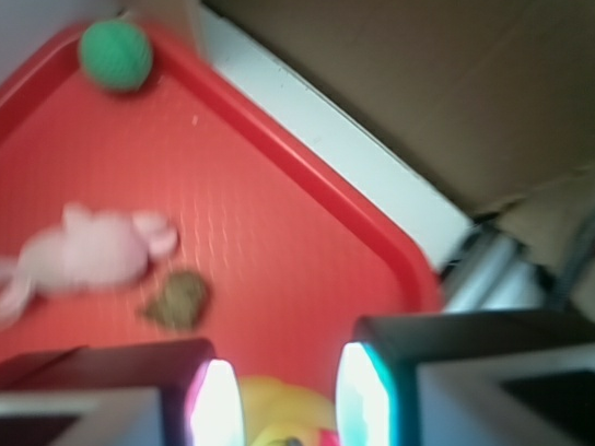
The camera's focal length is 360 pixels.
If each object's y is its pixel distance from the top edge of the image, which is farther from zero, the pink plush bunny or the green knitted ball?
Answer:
the pink plush bunny
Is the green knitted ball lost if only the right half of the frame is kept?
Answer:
yes
